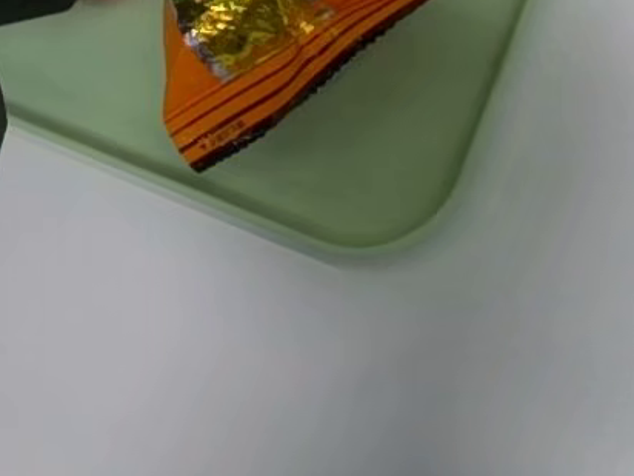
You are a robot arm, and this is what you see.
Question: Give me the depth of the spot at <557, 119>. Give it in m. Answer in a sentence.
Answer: The range from the camera to the spot at <557, 119> is 0.307 m.

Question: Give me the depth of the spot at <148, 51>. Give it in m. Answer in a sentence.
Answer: The range from the camera to the spot at <148, 51> is 0.342 m.

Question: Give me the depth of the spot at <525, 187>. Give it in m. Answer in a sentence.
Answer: The range from the camera to the spot at <525, 187> is 0.306 m.

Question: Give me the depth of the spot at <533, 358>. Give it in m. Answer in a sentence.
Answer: The range from the camera to the spot at <533, 358> is 0.299 m.

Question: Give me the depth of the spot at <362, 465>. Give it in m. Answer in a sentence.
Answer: The range from the camera to the spot at <362, 465> is 0.307 m.

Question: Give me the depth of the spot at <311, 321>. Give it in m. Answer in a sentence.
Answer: The range from the camera to the spot at <311, 321> is 0.317 m.

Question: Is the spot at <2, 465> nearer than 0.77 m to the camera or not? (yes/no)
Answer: Yes

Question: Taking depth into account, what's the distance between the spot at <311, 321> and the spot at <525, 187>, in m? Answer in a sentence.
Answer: The 3D distance between the spot at <311, 321> and the spot at <525, 187> comes to 0.078 m.

